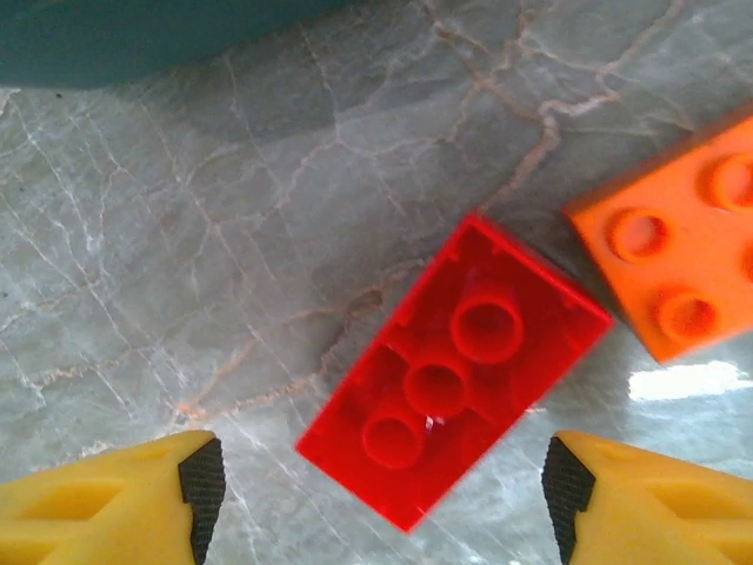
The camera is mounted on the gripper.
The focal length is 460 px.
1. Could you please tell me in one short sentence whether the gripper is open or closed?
The gripper is open.
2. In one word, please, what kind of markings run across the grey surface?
Veins
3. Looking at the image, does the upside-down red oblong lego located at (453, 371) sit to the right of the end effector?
Yes.
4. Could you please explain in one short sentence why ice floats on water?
Ice floats because it is less dense than liquid water.
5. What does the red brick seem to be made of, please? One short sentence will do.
It seems to be made of plastic.
